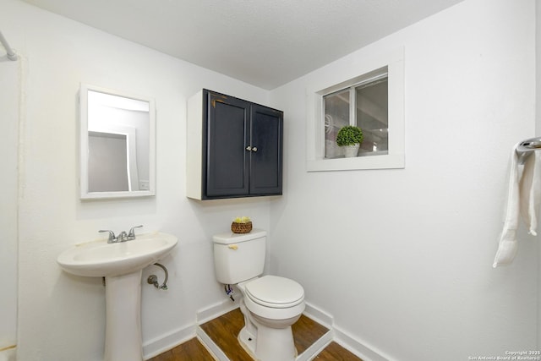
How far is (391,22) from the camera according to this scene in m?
1.34

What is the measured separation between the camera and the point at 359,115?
1767 millimetres

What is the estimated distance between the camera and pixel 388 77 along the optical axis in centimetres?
144

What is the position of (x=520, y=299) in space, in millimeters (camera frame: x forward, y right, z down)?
(1031, 1167, 557)

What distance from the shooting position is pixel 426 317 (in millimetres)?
1298

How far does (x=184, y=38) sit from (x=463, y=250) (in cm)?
213

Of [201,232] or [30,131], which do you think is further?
[201,232]

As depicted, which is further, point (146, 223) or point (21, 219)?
point (146, 223)

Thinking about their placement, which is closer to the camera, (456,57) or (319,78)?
(456,57)

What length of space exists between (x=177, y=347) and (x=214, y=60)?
87.3 inches

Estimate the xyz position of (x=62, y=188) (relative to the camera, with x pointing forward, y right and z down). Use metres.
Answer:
(1.30, -1.22, 0.04)

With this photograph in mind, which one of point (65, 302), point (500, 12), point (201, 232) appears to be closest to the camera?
point (500, 12)

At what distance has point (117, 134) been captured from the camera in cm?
143

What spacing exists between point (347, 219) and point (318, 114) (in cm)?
92

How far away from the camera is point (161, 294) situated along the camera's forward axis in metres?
1.63

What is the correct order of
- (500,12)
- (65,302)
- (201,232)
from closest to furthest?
(500,12)
(65,302)
(201,232)

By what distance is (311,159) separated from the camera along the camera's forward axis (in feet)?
6.31

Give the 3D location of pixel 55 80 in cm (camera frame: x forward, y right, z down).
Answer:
(128, -124, -58)

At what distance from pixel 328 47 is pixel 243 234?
157cm

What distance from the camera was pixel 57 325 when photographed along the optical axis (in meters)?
1.27

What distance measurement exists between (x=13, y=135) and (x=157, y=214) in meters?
0.85

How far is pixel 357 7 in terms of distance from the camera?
1224 millimetres

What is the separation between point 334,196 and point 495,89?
107cm
